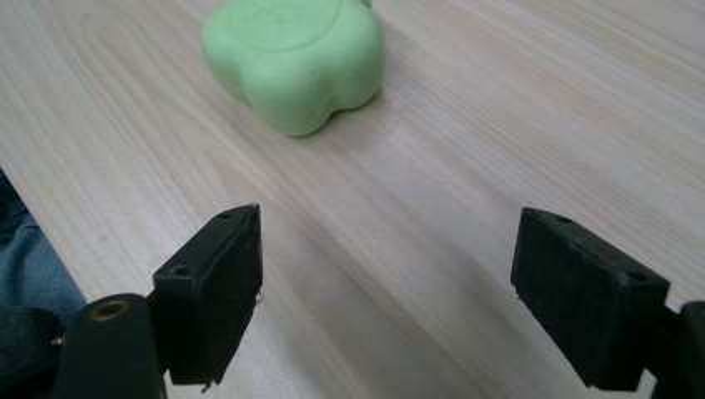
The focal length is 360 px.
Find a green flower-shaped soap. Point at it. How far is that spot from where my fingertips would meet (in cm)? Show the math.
Where the fingertips would meet: pixel (380, 220), depth ≈ 11.2 cm
Green flower-shaped soap: pixel (295, 50), depth ≈ 11.4 cm
Ahead = object depth - fingertip depth = 11.4 - 11.2 = 0.2 cm
Right of the fingertips ≈ -2.7 cm
Down from the fingertips ≈ -5.4 cm
Total distance = √(ahead² + right² + down²) = √(0.2² + (-2.7)² + (-5.4)²) = 6.0 cm
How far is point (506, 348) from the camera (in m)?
0.11
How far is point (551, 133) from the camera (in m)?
0.14
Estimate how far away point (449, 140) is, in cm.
13.8
